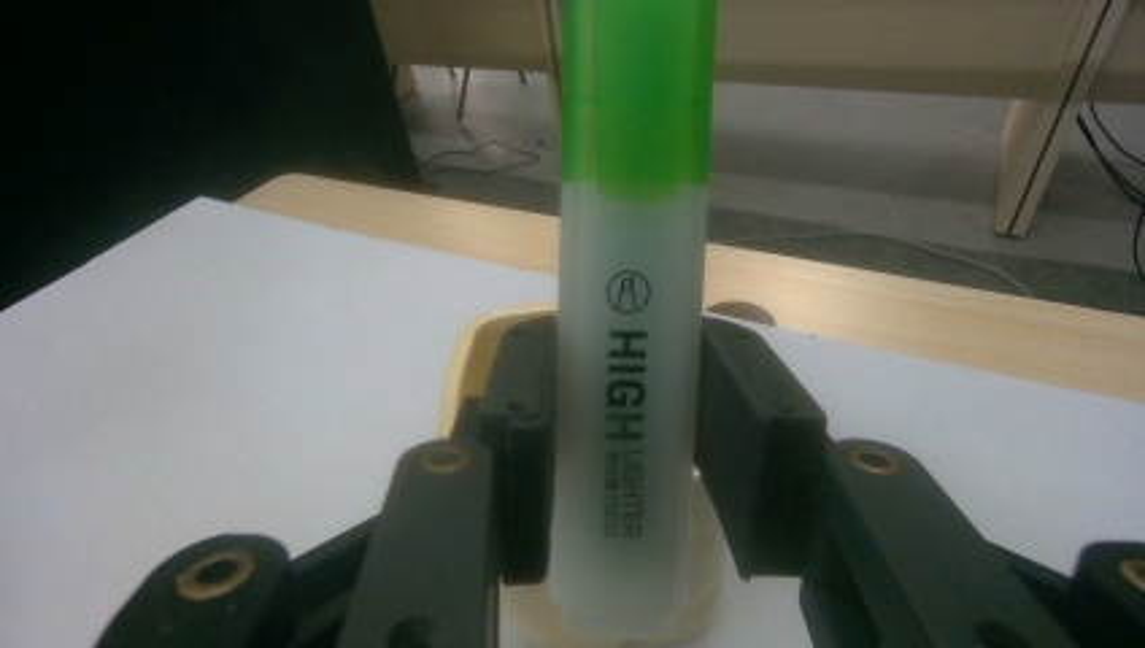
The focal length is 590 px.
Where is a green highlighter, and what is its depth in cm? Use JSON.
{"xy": [638, 41], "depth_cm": 8.0}
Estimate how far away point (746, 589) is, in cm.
24.0
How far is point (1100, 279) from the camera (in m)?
1.317
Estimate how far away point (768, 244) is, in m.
1.560
